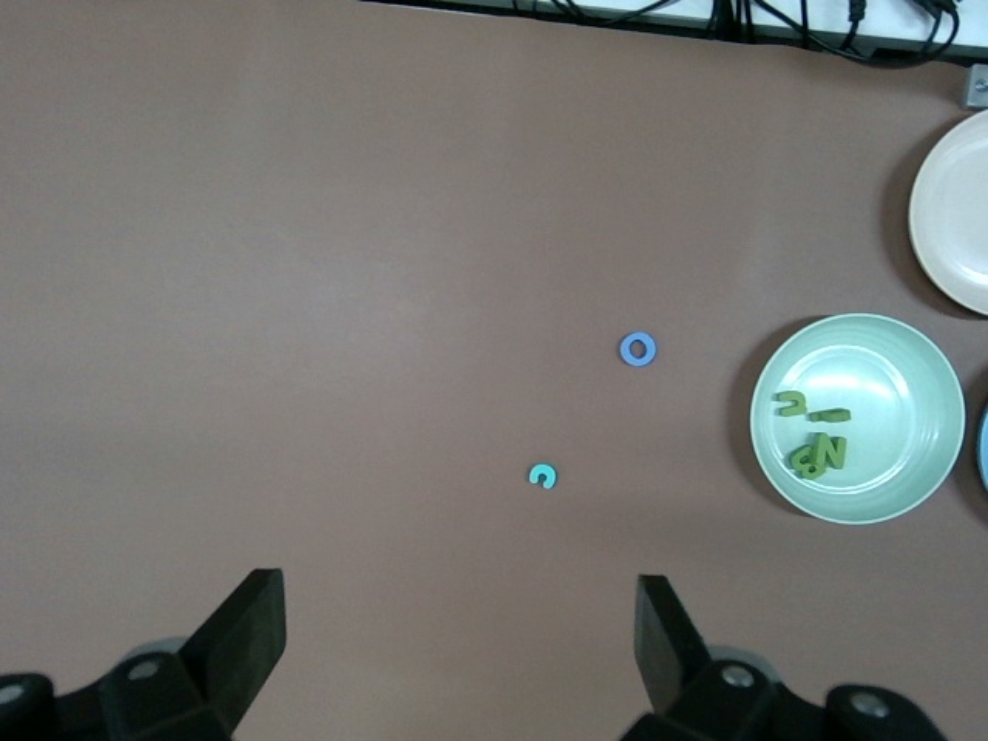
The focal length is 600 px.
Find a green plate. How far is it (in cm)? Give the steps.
Position in the image: (869, 366)
Endpoints: (857, 315), (857, 522)
Apparent span = 522 - 315 = 207 px
Real span ≈ 19.5 cm
Depth = focal length × real span / apparent span = 600 × 19.5 / 207 = 56.5 cm
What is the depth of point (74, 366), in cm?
60.3
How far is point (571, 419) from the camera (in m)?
0.589
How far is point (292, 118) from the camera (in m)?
0.592
